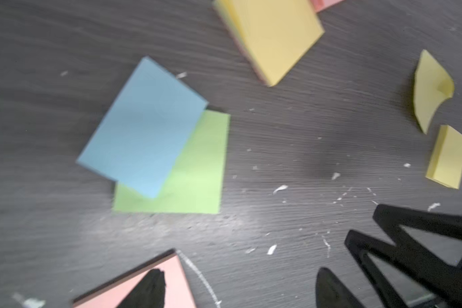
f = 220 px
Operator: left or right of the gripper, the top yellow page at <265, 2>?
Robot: Right.
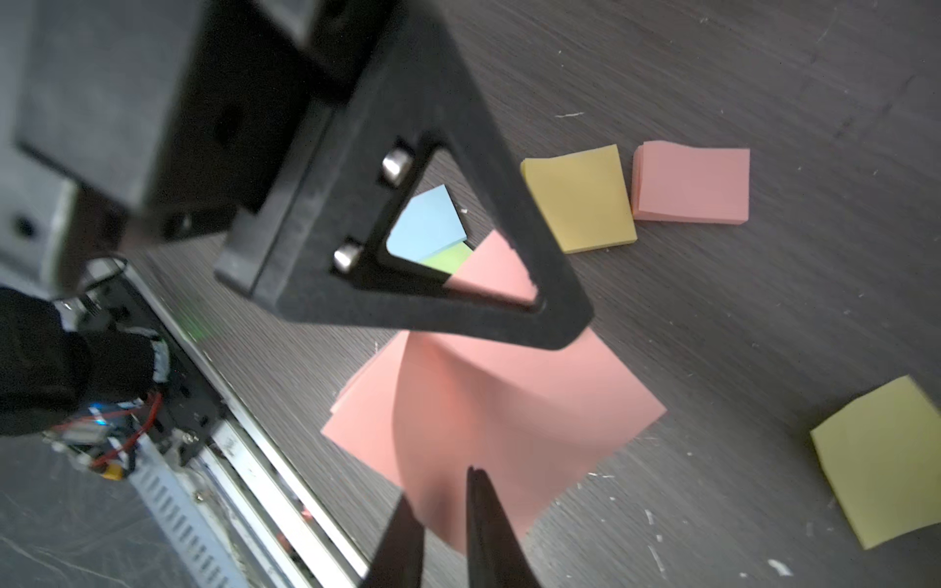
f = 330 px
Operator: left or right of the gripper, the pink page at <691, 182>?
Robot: Right.
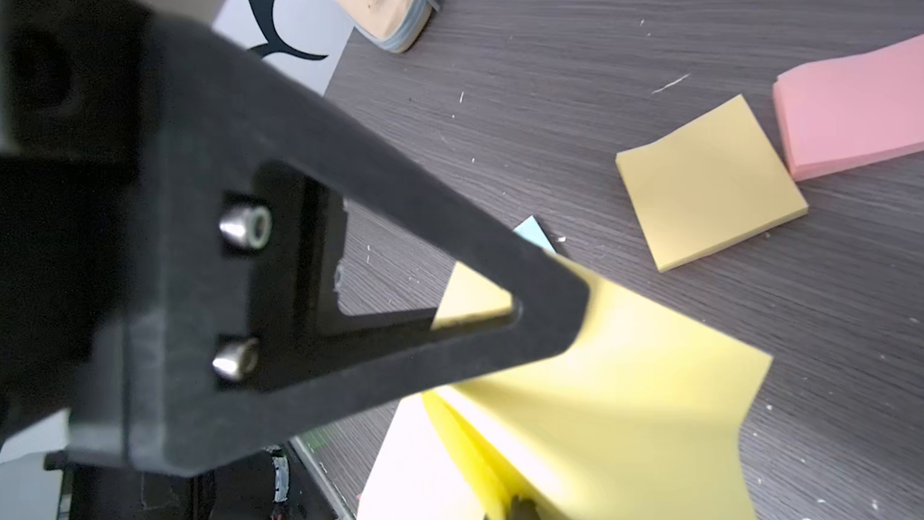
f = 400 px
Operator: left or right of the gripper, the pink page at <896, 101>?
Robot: Right.
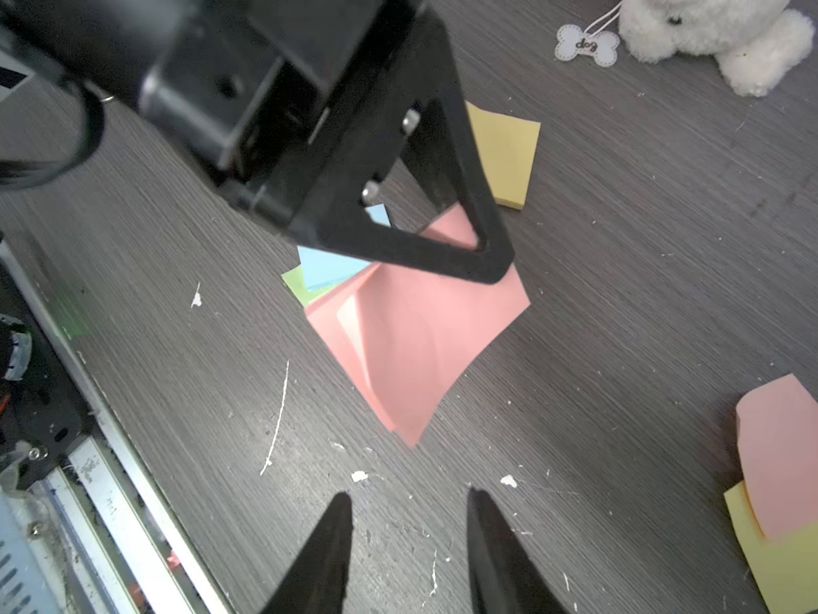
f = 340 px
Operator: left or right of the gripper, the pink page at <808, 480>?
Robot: Right.
